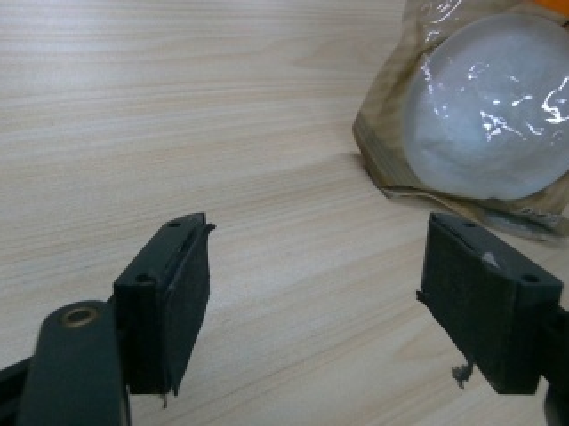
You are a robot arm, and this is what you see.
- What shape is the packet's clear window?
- Round or oval.
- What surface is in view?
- It is a pale surface with a wood-grain pattern.
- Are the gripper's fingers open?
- Yes, the two gripper fingers are apart with a gap between them.
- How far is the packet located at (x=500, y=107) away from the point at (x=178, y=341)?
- It's about 17.8 cm.
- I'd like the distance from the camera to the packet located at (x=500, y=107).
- I'd say 18.0 cm.
